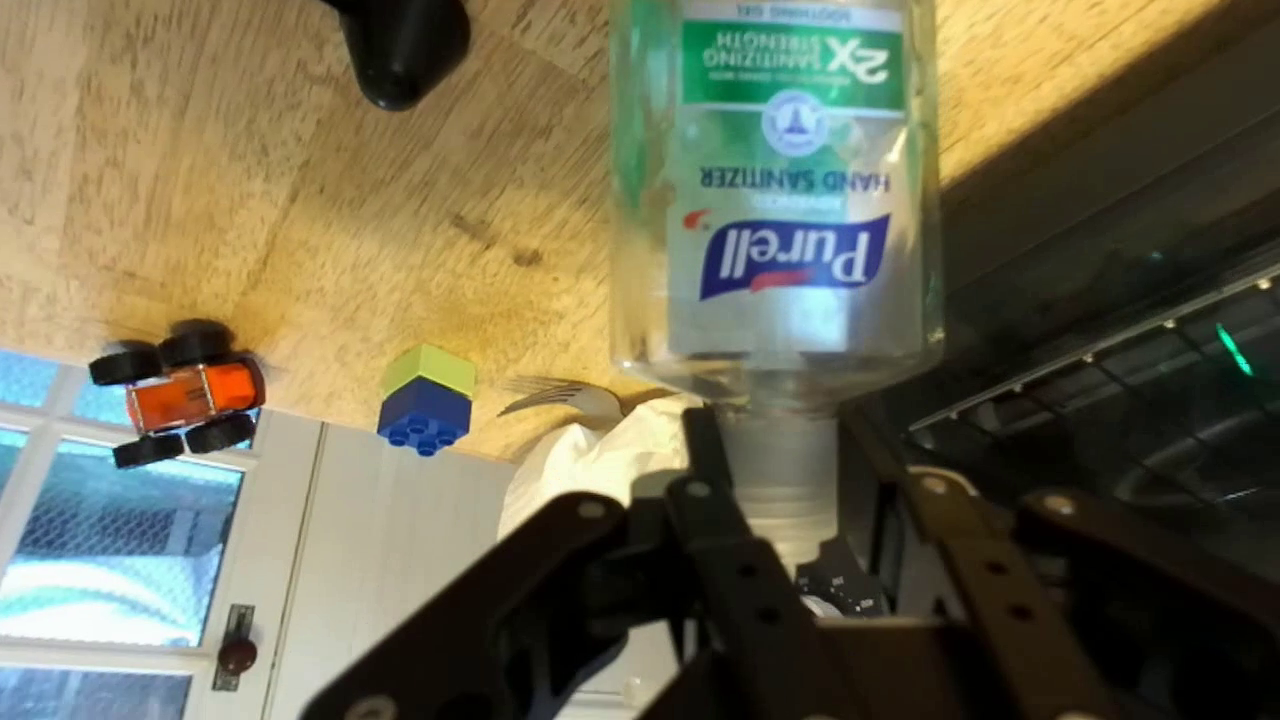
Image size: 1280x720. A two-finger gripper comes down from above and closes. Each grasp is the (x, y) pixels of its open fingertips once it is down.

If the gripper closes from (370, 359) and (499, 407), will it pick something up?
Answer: Yes

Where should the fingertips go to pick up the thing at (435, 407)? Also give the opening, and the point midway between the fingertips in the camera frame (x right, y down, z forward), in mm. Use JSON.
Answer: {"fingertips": [[361, 385], [492, 398]], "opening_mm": 66, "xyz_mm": [-112, 14, 380]}

